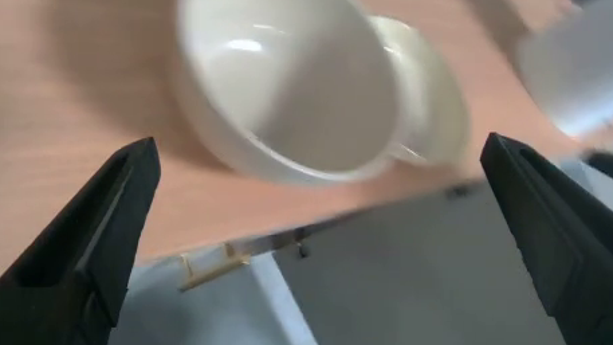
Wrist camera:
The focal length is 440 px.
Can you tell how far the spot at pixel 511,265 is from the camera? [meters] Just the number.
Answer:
0.653
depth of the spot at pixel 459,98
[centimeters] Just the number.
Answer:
39.8
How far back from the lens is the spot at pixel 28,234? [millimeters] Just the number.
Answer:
175
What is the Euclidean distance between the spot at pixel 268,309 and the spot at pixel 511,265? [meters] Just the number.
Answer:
0.597
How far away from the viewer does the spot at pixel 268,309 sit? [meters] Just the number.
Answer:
1.058
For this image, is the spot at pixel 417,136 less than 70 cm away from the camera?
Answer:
Yes.
